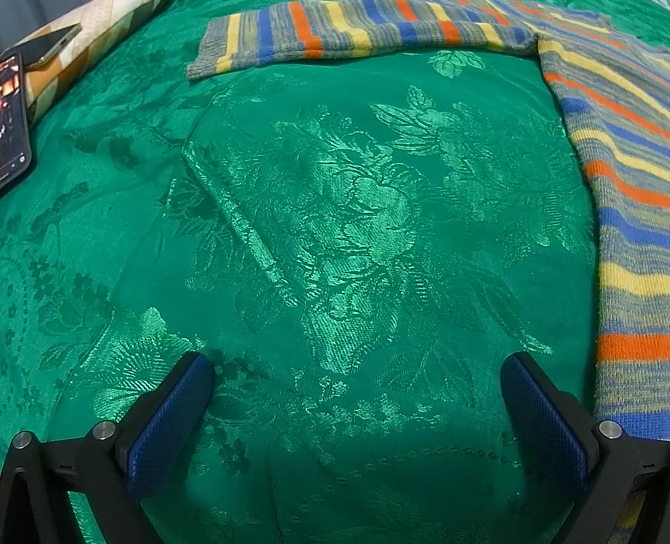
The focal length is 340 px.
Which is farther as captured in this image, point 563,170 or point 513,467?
point 563,170

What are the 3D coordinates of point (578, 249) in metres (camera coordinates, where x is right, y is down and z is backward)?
(0.088, -0.007, -0.102)

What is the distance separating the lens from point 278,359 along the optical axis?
94mm

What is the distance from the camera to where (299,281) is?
10.4 cm

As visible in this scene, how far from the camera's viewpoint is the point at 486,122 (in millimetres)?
134

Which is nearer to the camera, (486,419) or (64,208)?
(486,419)

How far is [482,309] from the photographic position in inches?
3.77

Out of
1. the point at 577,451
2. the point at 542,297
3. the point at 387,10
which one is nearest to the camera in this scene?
the point at 577,451

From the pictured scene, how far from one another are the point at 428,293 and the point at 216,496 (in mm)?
85

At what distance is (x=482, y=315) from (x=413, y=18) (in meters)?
0.21

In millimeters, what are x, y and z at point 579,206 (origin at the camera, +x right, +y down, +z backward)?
(98, -26, -111)

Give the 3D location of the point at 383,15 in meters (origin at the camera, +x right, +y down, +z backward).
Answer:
(0.031, -0.179, -0.190)

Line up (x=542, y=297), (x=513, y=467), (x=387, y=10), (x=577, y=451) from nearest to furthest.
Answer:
(x=577, y=451), (x=513, y=467), (x=542, y=297), (x=387, y=10)

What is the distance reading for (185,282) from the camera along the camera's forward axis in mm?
107

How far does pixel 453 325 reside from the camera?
0.09m

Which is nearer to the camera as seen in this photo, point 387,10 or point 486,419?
point 486,419

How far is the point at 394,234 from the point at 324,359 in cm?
4.6

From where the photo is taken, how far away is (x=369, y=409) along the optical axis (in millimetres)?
85

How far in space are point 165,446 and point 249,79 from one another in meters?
0.17

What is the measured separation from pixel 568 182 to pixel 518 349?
80 millimetres

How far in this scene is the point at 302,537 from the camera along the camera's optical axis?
7.0cm

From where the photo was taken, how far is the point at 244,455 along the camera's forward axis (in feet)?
0.27

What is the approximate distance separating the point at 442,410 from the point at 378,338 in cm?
2.7
